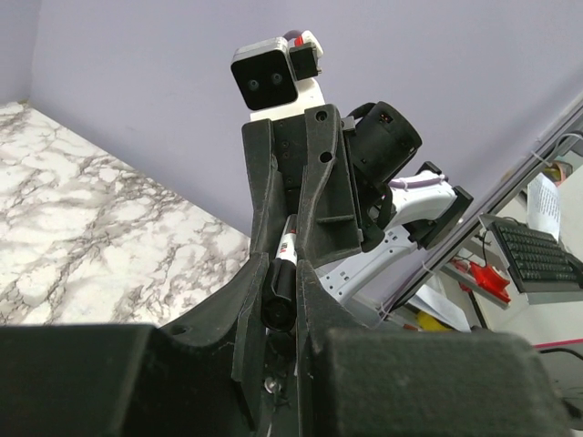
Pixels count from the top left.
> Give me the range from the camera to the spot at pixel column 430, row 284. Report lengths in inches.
Approximately 43.9 in
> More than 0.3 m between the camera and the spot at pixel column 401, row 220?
Yes
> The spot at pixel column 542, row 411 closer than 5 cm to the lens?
Yes
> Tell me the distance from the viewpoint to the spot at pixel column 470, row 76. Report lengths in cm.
Approximately 67.5 cm
